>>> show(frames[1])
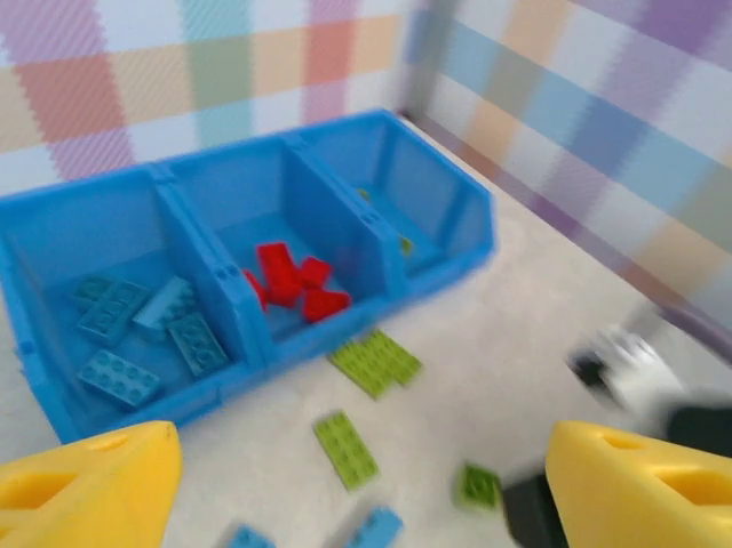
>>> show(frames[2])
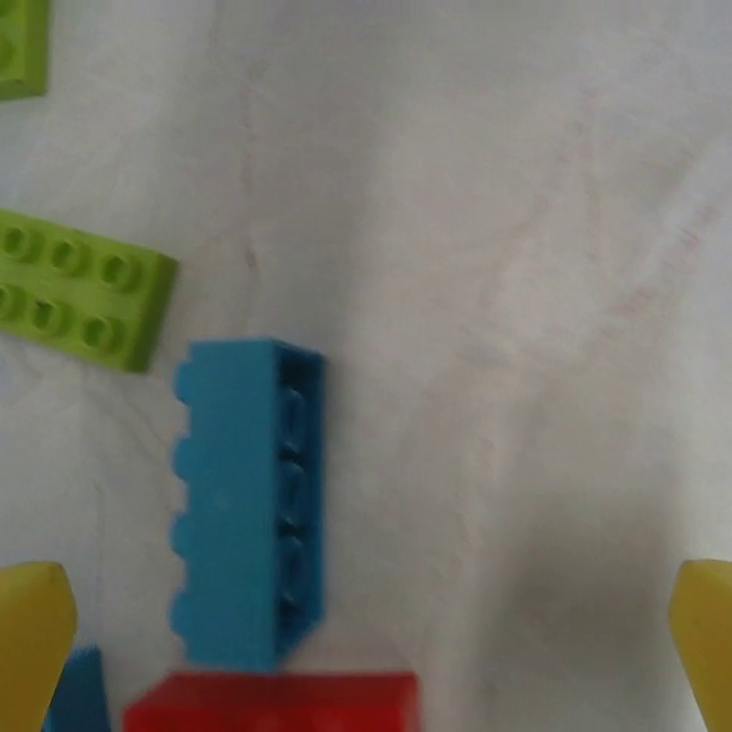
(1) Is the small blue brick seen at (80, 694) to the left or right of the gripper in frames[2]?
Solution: left
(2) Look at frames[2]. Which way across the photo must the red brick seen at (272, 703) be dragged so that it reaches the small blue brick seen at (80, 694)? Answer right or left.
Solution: left
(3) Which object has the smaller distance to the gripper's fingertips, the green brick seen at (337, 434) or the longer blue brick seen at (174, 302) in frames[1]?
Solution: the green brick
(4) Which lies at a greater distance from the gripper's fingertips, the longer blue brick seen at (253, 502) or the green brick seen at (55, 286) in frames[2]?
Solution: the green brick
